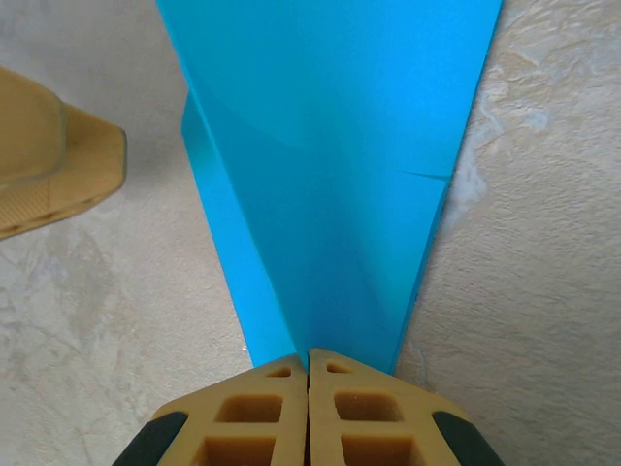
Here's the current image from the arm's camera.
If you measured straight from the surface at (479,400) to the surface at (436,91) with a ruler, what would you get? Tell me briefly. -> I'd say 6.5 centimetres.
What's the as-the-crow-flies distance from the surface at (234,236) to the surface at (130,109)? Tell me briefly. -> Around 8.7 centimetres.
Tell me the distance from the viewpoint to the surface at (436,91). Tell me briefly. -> Estimated at 8.4 centimetres.
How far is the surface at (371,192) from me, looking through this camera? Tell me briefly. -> The camera is 9.2 centimetres from the surface at (371,192).
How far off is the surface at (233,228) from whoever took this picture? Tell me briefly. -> Depth: 11.4 centimetres.
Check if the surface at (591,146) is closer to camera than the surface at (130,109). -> Yes
